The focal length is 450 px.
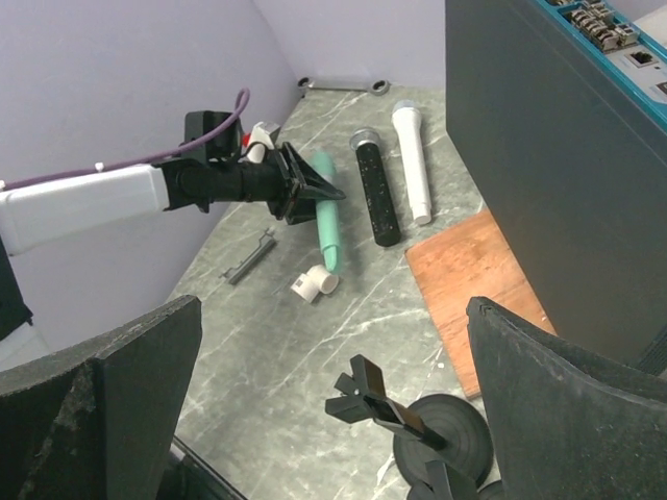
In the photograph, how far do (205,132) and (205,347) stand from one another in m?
0.344

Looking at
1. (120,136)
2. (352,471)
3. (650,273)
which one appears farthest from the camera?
(120,136)

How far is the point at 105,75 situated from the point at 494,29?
57.4 cm

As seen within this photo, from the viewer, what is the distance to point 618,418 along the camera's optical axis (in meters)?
0.063

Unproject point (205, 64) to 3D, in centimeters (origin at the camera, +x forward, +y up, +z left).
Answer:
(82.1, 33.7, 23.0)

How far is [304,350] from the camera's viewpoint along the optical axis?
0.645 m

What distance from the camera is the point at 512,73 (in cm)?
41.0

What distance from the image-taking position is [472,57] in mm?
500

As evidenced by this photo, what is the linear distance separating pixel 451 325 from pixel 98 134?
599mm

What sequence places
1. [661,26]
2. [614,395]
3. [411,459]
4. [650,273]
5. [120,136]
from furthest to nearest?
1. [120,136]
2. [411,459]
3. [661,26]
4. [650,273]
5. [614,395]

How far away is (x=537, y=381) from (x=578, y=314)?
371 millimetres

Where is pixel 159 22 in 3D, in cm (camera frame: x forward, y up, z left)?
(74.1, 37.2, 28.3)

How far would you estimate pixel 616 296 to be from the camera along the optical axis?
336mm

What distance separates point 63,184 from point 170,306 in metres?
0.383

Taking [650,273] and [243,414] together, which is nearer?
[650,273]

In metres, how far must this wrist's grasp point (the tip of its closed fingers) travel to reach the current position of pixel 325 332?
0.504

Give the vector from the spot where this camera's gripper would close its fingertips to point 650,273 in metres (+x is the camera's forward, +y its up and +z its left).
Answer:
(0.138, 0.003, -0.209)

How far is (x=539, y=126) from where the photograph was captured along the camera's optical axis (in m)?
0.388

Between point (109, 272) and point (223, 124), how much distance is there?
366mm

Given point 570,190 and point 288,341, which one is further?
point 288,341

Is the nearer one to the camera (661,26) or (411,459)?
(661,26)

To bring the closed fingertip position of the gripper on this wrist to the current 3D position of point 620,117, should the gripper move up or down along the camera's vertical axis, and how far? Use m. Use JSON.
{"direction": "up", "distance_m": 0.102}

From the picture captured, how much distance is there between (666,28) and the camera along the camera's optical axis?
314 mm

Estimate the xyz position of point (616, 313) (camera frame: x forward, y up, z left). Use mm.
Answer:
(342, -49, -220)

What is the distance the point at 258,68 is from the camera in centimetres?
91.2

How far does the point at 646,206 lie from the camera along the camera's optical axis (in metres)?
0.273

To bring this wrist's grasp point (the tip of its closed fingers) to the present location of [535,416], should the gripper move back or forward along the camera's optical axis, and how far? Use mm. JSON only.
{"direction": "back", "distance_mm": 57}
